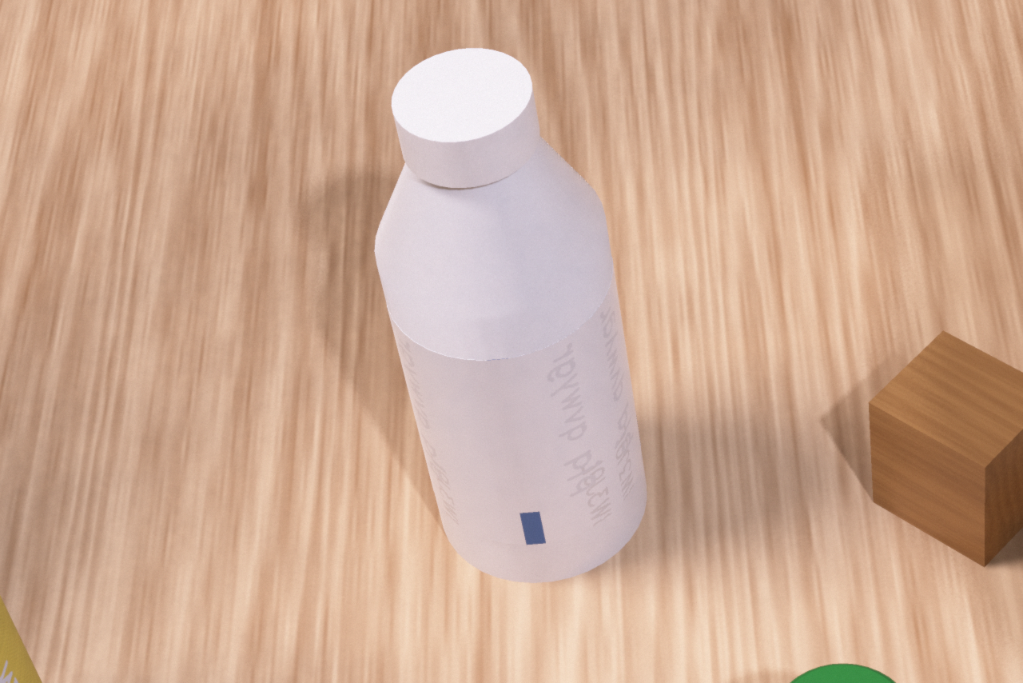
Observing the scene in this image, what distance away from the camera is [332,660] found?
0.57 meters

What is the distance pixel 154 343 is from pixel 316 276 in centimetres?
4.9

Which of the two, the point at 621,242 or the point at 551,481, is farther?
the point at 621,242

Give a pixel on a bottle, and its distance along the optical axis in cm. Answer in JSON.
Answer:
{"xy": [508, 326], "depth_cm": 51.5}

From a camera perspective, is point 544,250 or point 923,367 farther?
point 923,367

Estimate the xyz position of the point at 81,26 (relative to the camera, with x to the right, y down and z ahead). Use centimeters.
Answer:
(-13.7, -10.0, 75.9)

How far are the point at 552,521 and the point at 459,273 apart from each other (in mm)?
81

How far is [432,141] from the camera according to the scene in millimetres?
492

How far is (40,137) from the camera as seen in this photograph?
2.376ft

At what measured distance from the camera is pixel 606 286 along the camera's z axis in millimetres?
531

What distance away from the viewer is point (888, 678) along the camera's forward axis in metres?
0.48

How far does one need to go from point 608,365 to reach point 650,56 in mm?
191

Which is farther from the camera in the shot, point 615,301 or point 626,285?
point 626,285

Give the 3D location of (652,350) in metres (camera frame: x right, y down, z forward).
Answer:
(0.037, 0.002, 0.627)

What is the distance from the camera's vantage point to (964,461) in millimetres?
542

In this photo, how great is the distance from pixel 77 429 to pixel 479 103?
0.19 m

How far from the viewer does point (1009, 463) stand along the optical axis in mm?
547

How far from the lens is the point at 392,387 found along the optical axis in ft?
2.07
